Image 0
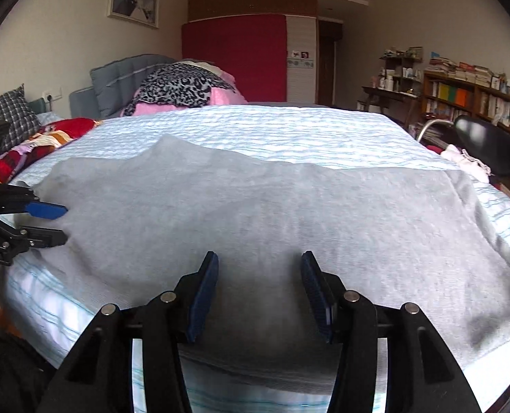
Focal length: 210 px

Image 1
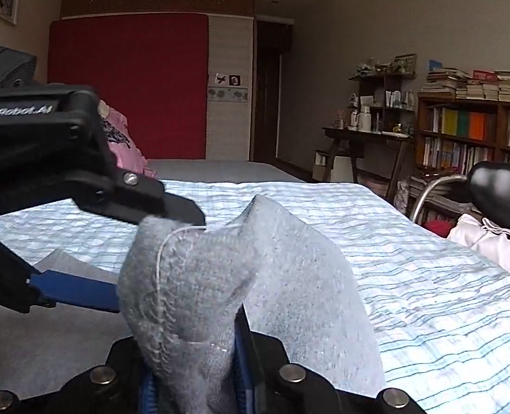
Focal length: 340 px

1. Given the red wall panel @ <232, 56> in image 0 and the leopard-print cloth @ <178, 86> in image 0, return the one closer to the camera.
The leopard-print cloth.
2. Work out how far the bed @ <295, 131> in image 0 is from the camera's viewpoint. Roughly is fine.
20in.
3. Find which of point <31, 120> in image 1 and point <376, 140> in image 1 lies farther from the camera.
Point <376, 140> in image 1.
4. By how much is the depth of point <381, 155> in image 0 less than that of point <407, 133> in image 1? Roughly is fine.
88in.
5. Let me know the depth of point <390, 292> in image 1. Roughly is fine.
15in.
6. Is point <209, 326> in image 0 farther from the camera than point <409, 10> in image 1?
Nope.
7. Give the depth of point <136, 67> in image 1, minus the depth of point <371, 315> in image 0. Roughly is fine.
126in.
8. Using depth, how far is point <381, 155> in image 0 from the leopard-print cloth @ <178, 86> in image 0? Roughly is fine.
43in.
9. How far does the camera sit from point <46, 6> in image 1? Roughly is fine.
103in.
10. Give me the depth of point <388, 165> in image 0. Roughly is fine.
12in.
